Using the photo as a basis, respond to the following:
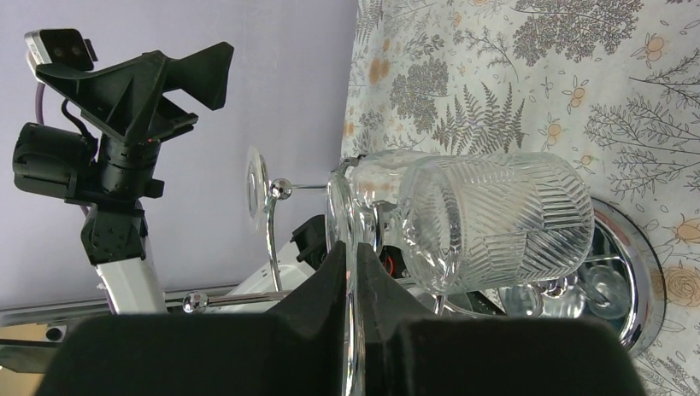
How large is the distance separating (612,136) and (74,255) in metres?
0.921

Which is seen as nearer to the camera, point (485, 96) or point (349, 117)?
point (485, 96)

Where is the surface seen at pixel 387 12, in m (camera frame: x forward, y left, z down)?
(0.624, -0.064, -0.315)

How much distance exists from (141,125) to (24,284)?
2.197ft

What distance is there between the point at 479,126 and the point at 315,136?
47.6cm

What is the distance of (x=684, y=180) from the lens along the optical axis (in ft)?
0.807

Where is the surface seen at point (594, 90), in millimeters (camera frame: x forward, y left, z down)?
(302, -204, -89)

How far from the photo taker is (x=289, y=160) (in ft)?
2.756

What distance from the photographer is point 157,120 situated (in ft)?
1.185

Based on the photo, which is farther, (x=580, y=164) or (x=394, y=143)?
(x=394, y=143)

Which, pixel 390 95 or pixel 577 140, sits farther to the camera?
pixel 390 95

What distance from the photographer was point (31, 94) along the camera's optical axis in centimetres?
64.4

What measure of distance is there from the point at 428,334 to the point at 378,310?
1.80 inches

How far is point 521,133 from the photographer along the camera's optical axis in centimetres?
37.2

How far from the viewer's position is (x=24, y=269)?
0.732 meters

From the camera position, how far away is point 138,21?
655mm

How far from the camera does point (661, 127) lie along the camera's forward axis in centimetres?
25.7
